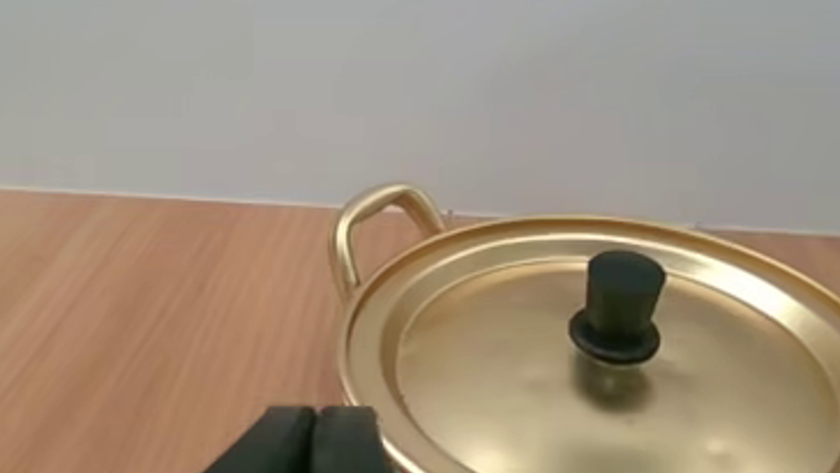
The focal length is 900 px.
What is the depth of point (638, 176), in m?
0.488
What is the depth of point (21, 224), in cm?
47.9
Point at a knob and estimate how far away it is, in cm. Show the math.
Pixel: (615, 331)
Edge pixels: (611, 362), (623, 250)
Span in pixels = sqrt((623 - 611)^2 + (362 - 250)^2) = 113 px
Real span ≈ 3.2 cm
Distance = focal length * real span / span in pixels = 900 * 3.2 / 113 = 25.5 cm
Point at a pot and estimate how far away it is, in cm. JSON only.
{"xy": [661, 439], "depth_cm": 22.7}
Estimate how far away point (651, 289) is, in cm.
24.5
